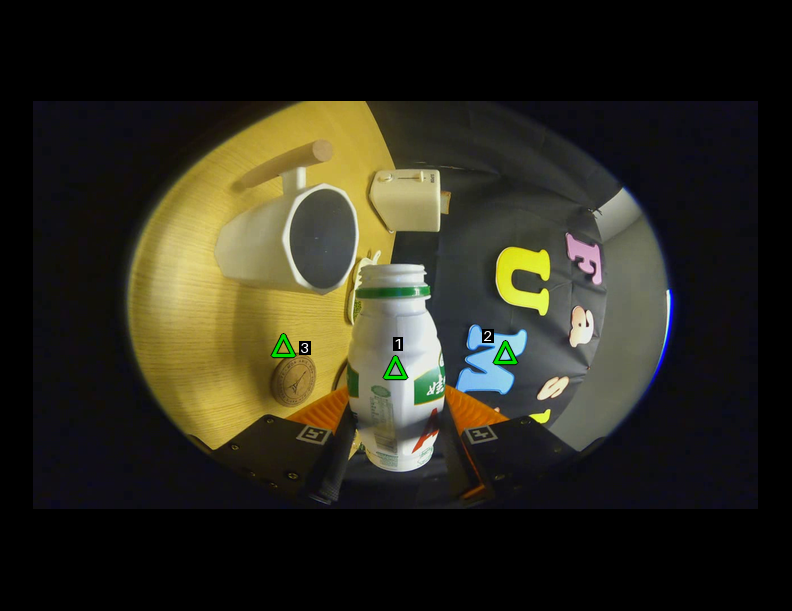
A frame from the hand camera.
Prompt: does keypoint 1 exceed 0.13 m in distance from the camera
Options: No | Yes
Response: No

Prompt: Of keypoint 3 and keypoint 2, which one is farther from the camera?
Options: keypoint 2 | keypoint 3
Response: keypoint 2

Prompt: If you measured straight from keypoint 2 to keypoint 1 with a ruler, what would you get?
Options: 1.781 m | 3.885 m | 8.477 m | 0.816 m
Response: 0.816 m

